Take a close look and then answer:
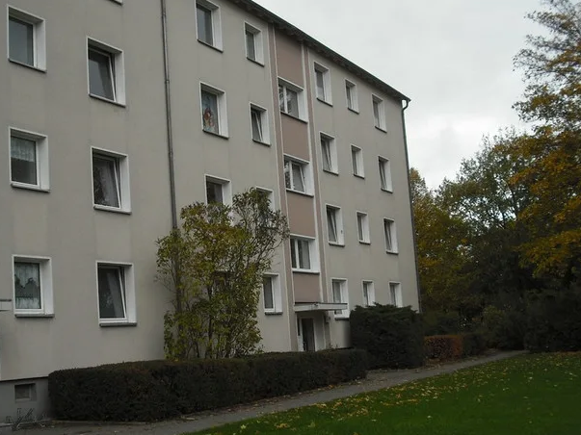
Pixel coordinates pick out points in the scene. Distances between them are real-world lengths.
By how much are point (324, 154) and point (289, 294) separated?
712cm

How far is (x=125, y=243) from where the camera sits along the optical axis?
2005 cm

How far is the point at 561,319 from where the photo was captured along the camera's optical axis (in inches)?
1383

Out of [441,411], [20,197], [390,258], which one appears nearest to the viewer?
[441,411]

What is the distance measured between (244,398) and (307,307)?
852cm

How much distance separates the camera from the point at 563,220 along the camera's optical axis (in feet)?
99.2

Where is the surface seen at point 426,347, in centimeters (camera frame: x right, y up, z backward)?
(550, -529, -3309)

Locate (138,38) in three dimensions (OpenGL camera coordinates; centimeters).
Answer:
(-409, 483, -2170)

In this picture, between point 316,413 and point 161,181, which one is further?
point 161,181

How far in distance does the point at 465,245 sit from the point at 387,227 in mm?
21327

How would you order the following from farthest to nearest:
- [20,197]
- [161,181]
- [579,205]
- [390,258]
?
[390,258] → [579,205] → [161,181] → [20,197]

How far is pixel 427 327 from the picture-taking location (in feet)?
128

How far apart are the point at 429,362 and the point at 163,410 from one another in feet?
58.1

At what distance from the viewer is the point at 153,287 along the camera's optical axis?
67.9 ft

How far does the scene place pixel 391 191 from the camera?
121 feet

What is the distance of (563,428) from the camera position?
1101 cm

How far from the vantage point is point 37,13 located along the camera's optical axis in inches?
735

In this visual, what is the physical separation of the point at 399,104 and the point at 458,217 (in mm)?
19503

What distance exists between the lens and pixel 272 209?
26.8m

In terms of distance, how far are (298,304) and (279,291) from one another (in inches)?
45.1

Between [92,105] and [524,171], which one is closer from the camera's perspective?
[92,105]

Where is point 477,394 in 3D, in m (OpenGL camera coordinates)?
(3.93, -3.72, -17.21)

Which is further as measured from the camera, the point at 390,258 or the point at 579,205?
the point at 390,258
